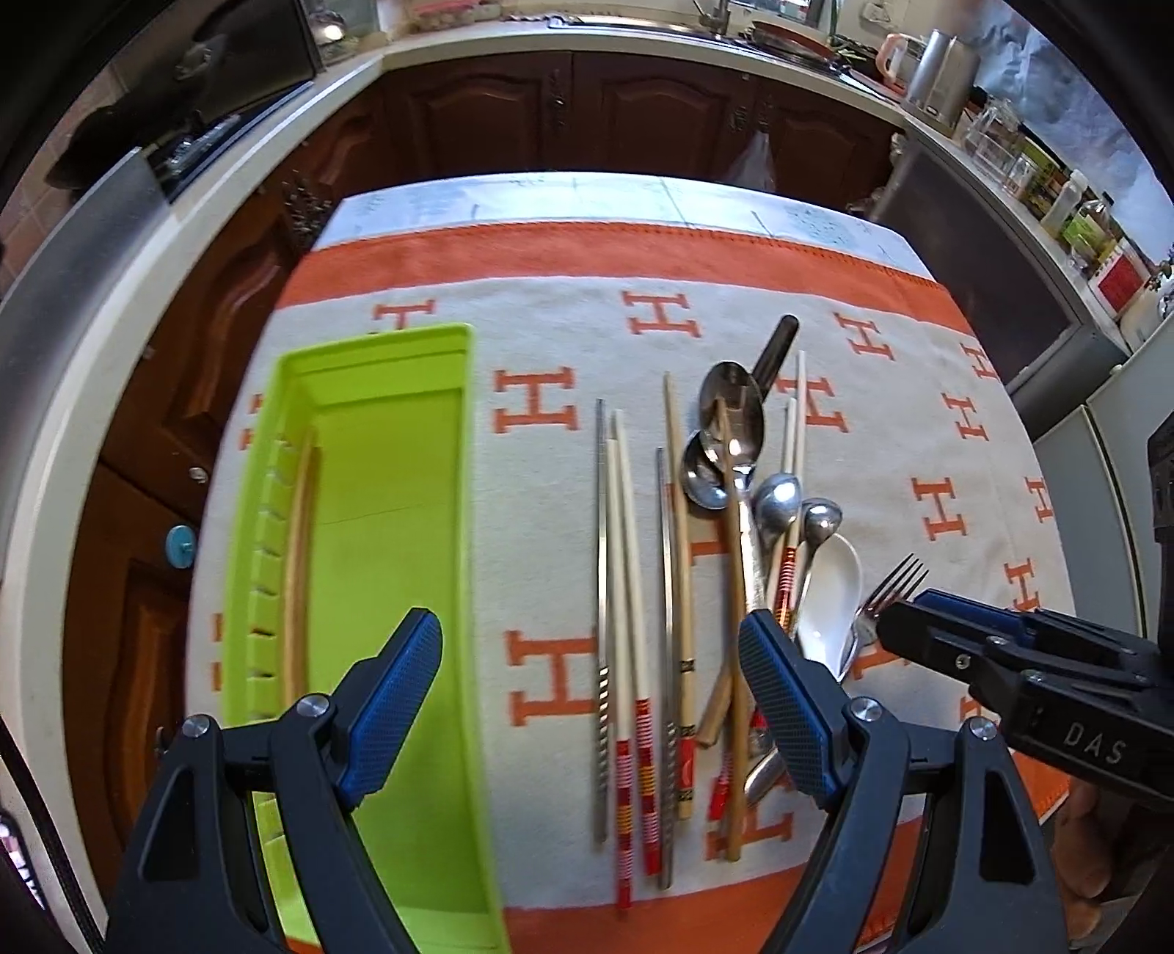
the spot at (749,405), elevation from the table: 2 centimetres
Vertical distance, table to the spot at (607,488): 0 centimetres
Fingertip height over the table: 8 centimetres
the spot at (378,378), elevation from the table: 2 centimetres
